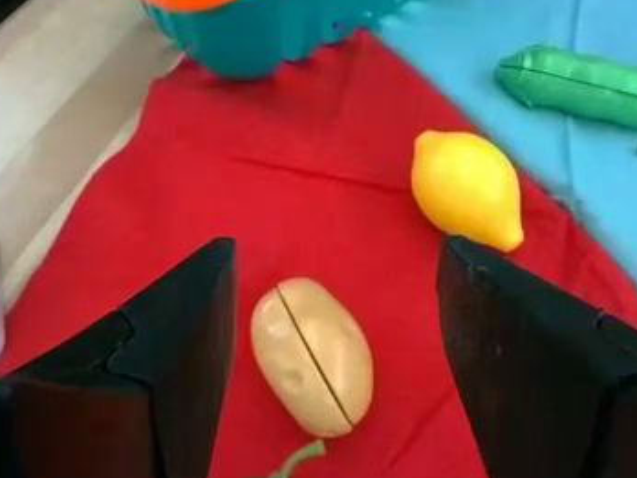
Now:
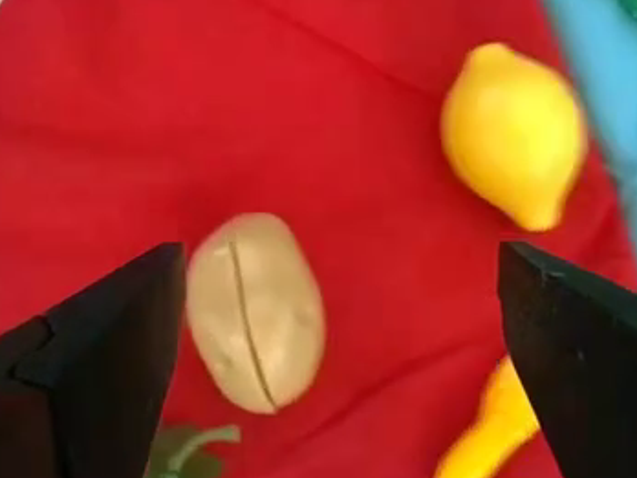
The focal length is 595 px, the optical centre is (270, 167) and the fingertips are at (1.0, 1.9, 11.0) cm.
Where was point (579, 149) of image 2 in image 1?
[518, 183]
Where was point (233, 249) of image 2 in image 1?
[280, 292]
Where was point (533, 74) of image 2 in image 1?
[462, 140]
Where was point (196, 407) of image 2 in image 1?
[282, 450]
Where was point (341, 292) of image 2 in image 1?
[376, 327]
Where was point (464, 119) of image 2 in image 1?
[422, 183]
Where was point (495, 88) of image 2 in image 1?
[438, 158]
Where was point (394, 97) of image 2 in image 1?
[375, 196]
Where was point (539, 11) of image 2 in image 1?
[458, 118]
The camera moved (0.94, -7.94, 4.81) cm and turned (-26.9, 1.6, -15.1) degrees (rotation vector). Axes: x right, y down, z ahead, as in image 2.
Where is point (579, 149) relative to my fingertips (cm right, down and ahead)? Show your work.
Same point in image 1: (518, 183)
Lens distortion: small
Corrected for the turn = (518, 183) rotated by (26.9, -1.6, 15.1) degrees = (542, -39)
Parallax in y = -39 − 149 = -188 px
Pixels from centre = -39 − 167 = -206 px
Depth = (focal length × move down − pixels from centre × move ahead) ÷ parallax = (595 × (-7.94) − (-206) × 4.81) ÷ (-188) = (-4724.3 − (-990.86)) ÷ (-188) = -3733.44 ÷ (-188) = 19.9 cm
Right of the camera = (x − centre x) × depth ÷ focal length = (579 − 270) × 19.9 ÷ 595 = 10.3 cm
Down from the camera = (y − centre y) × depth ÷ focal length = (149 − 167) × 19.9 ÷ 595 = -0.6 cm
Offset = (right, down, depth) − fingertips = (10.3, -0.6, 19.9) − (1.0, 1.9, 11.0) = (9.3, -2.5, 8.9) cm
Would closing now pinch that exact spot? no
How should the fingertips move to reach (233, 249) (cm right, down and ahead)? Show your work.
Same point in image 1: (280, 292)
Lens distortion: small
Corrected for the turn = (280, 292) rotated by (26.9, -1.6, 15.1) degrees = (268, 6)
Parallax in y = 6 − 249 = -243 px
Pixels from centre = 6 − 167 = -161 px
Depth = (focal length × move down − pixels from centre × move ahead) ÷ parallax = (595 × (-7.94) − (-161) × 4.81) ÷ (-243) = (-4724.3 − (-774.41)) ÷ (-243) = -3949.89 ÷ (-243) = 16.3 cm
Right of the camera = (x − centre x) × depth ÷ focal length = (233 − 270) × 16.3 ÷ 595 = -1.0 cm
Down from the camera = (y − centre y) × depth ÷ focal length = (249 − 167) × 16.3 ÷ 595 = 2.2 cm
Offset = (right, down, depth) − fingertips = (-1.0, 2.2, 16.3) − (1.0, 1.9, 11.0) = (-2.0, 0.3, 5.3) cm
Would closing now pinch that exact spot? no
